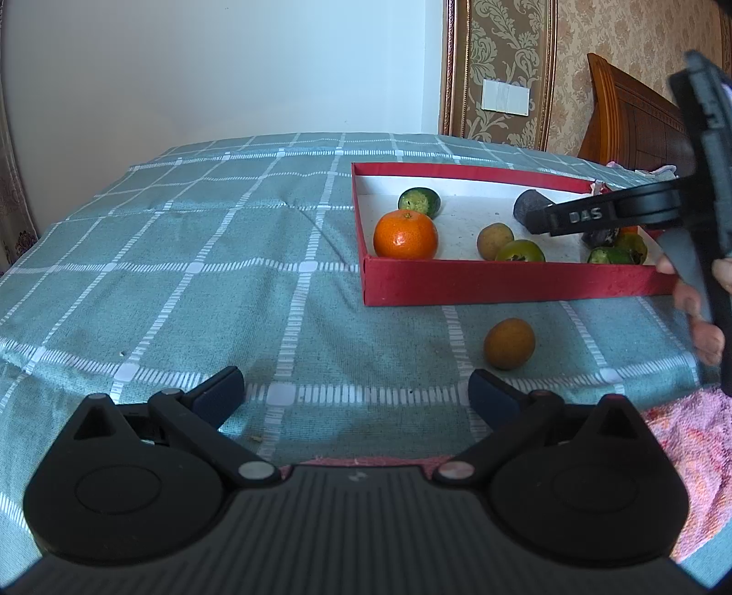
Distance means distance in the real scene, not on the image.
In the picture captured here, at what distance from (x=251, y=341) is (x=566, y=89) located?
4.096 feet

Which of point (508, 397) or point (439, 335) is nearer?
point (508, 397)

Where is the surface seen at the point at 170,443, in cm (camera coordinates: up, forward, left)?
(-4.3, 7.8, 5.2)

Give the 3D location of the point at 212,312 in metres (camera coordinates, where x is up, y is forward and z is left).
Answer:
(-0.014, 0.195, 0.087)

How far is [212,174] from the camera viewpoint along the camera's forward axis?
421mm

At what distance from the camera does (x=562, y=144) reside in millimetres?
975

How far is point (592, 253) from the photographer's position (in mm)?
214

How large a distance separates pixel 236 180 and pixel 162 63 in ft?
1.87

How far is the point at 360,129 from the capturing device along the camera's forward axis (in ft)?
2.76

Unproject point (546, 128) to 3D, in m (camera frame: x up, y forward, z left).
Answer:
(0.510, 0.871, -0.599)

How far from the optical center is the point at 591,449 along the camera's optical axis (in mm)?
56

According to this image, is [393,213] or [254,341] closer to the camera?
[254,341]

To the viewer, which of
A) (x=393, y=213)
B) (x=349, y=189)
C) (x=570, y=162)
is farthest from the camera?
(x=570, y=162)

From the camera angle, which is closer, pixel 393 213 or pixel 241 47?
pixel 393 213

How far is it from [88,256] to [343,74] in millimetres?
747

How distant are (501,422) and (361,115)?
0.88 metres

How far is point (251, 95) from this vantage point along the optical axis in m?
0.72

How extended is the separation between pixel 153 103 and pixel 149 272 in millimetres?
712

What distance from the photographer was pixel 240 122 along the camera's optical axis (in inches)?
29.63

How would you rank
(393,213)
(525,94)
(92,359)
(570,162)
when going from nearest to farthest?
1. (92,359)
2. (393,213)
3. (570,162)
4. (525,94)

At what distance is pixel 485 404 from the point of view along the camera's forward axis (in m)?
0.12

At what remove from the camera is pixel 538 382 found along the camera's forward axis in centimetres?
15.0

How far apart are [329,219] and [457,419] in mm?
208
